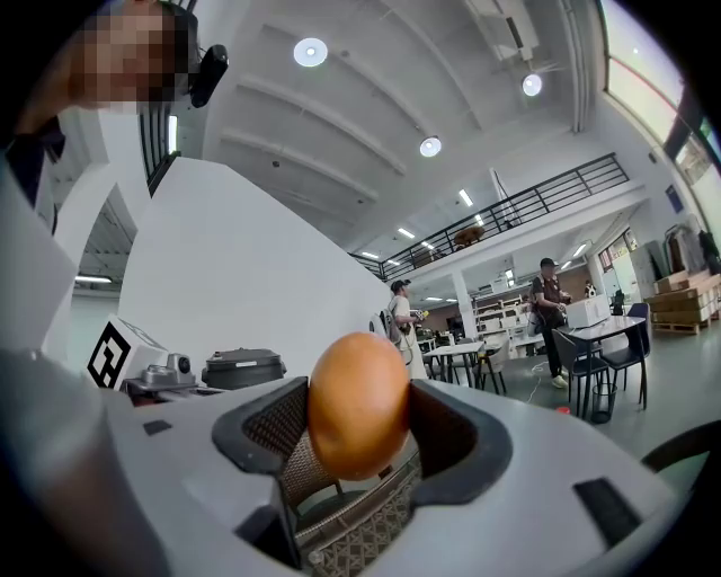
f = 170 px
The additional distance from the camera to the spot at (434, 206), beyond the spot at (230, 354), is 4.60 m.
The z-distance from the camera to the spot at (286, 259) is 1.96 m.
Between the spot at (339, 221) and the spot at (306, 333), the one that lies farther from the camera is the spot at (339, 221).
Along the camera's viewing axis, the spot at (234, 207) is 1.63 m out.
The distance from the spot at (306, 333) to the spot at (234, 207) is 1.74 m.
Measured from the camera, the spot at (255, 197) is 1.84 m away.
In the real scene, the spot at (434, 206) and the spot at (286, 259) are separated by 5.76 m, point to point.
